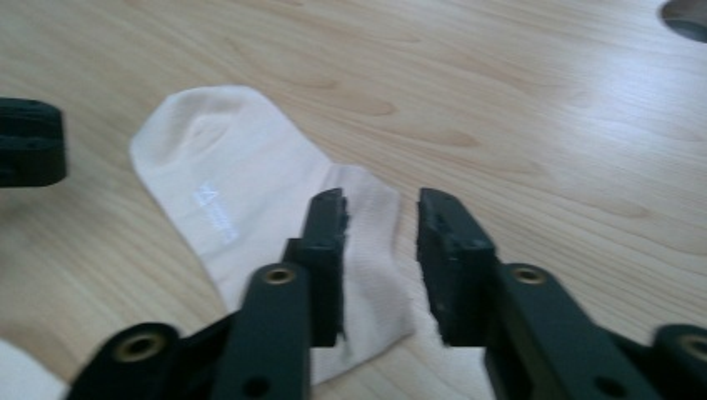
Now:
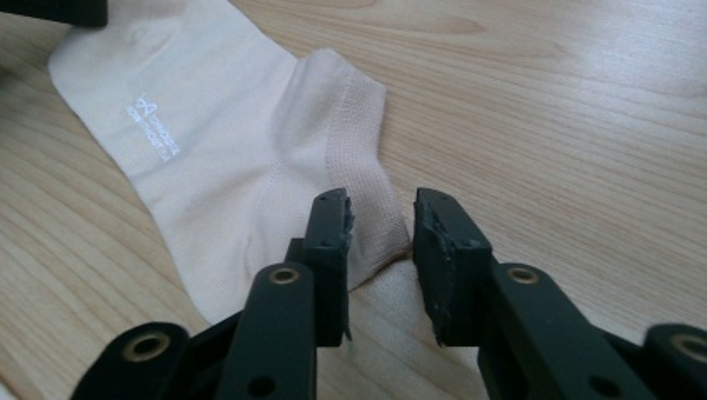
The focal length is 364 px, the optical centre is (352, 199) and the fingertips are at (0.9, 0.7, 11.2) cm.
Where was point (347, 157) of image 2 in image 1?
[369, 254]
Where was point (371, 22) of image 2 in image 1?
[388, 129]
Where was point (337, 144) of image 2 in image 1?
[361, 242]
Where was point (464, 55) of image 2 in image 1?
[461, 166]
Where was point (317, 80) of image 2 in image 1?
[350, 191]
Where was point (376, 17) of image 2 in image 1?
[392, 125]
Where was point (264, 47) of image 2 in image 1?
[303, 147]
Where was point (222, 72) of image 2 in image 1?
[270, 168]
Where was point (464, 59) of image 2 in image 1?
[461, 169]
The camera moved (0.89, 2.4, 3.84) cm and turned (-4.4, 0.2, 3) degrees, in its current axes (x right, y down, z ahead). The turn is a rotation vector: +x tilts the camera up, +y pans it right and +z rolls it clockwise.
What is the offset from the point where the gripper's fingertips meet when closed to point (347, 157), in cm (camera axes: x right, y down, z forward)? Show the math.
Same point in image 1: (369, 254)
Lens distortion: small
Without the rotation = (369, 254) rotated by (4.4, -0.2, -3) degrees = (370, 225)
Shift in y = 225 - 157 = 68 px
Pixels from centre = 225 - 199 = 26 px
Depth = (focal length * move down - pixels from centre * move ahead) / shift = (364 * 2.4 - 26 * 3.84) / 68 = (873.6 - 99.84) / 68 = 773.76 / 68 = 11.4 cm
Right of the camera = (x - centre x) * depth / focal length = (347 - 352) * 11.4 / 364 = -0.2 cm
Down from the camera = (y - centre y) * depth / focal length = (157 - 199) * 11.4 / 364 = -1.3 cm
Offset = (right, down, depth) - fingertips = (-0.2, -1.3, 11.4) - (0.9, 0.7, 11.2) = (-1.1, -2.0, 0.2) cm
Between the fingers? no
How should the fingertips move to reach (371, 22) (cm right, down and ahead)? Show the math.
Same point in image 1: (388, 129)
Lens distortion: small
Without the rotation = (388, 129) rotated by (4.4, -0.2, -3) degrees = (383, 98)
Shift in y = 98 - 22 = 76 px
Pixels from centre = 98 - 199 = -101 px
Depth = (focal length * move down - pixels from centre * move ahead) / shift = (364 * 2.4 - (-101) * 3.84) / 76 = (873.6 - (-387.84)) / 76 = 1261.44 / 76 = 16.6 cm
Right of the camera = (x - centre x) * depth / focal length = (371 - 352) * 16.6 / 364 = 0.9 cm
Down from the camera = (y - centre y) * depth / focal length = (22 - 199) * 16.6 / 364 = -8.1 cm
Offset = (right, down, depth) - fingertips = (0.9, -8.1, 16.6) - (0.9, 0.7, 11.2) = (0.0, -8.8, 5.4) cm
Between the fingers? no
